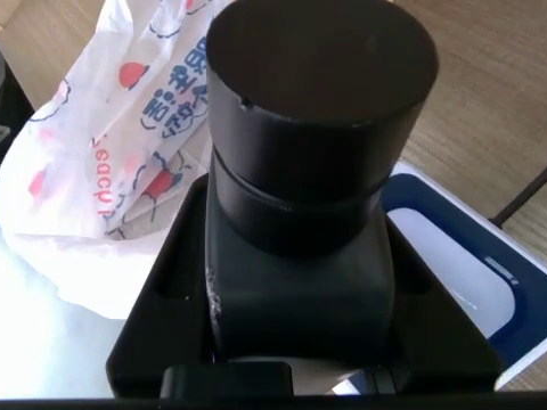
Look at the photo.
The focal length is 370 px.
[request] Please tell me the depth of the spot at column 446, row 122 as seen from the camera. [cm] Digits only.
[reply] 24.9
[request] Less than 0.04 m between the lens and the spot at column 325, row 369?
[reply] no
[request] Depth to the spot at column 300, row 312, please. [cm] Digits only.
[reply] 7.1
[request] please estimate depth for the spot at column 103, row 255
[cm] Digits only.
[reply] 22.8
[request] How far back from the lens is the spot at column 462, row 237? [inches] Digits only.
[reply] 7.2
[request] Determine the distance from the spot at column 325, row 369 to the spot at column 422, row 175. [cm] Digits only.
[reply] 15.1
